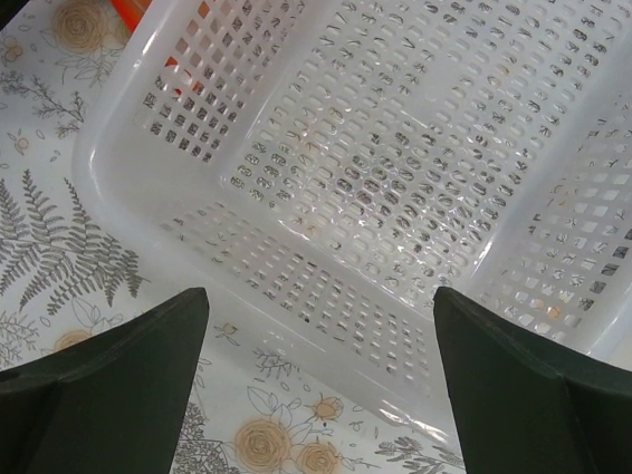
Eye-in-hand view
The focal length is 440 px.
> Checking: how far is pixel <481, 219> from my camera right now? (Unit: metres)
I'd estimate 0.299 metres.
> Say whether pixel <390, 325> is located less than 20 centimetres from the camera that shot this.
No.
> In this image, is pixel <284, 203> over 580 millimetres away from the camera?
No.
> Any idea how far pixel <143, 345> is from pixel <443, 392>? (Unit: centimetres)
approx 17.6 centimetres
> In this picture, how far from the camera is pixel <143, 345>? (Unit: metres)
About 0.099 metres.
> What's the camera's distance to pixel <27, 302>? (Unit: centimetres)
31.8 centimetres from the camera.
